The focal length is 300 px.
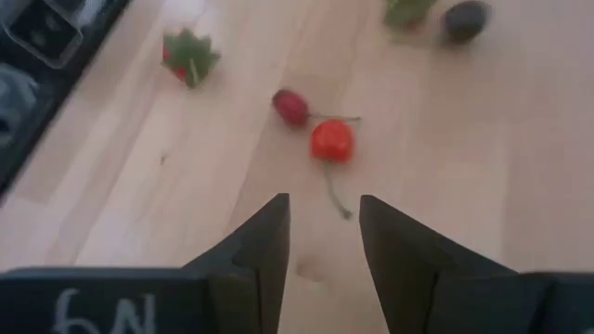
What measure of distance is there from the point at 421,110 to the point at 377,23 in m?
0.078

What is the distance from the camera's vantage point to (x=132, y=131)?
0.222 meters

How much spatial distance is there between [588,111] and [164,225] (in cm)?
24.7

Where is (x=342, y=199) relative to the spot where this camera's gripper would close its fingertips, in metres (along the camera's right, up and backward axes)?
(0.016, 0.001, -0.060)

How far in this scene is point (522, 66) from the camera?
0.177 metres

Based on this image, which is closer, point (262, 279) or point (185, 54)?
point (262, 279)

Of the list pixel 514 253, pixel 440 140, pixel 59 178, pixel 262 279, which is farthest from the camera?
pixel 59 178

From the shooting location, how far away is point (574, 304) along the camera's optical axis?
34mm

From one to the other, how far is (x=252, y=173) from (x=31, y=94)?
216mm

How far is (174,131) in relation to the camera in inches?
8.40

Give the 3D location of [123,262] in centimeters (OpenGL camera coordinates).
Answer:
(-10.4, -5.8, -18.2)

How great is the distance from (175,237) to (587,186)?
220mm

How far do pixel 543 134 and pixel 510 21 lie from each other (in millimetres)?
82

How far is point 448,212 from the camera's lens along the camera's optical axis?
15.4cm

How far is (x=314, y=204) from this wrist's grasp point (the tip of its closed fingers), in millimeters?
61

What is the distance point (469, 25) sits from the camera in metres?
0.177

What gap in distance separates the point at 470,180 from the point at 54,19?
32.5cm

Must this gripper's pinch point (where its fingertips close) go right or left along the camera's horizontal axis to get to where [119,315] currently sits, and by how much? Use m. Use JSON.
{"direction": "left", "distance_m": 0.031}

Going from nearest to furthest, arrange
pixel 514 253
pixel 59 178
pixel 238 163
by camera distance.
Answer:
pixel 514 253, pixel 238 163, pixel 59 178

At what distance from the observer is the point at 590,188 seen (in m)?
0.145

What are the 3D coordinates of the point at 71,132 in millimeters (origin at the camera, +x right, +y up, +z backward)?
(-177, 27, -236)

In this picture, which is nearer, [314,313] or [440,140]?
[314,313]

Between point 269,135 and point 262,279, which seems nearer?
point 262,279

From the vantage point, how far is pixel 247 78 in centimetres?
21.8

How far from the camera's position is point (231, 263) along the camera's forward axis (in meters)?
0.061

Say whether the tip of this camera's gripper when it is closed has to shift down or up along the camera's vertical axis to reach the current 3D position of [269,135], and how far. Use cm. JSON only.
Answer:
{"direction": "up", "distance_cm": 3.8}

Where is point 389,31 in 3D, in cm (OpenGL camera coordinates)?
(6.6, 9.4, -20.8)
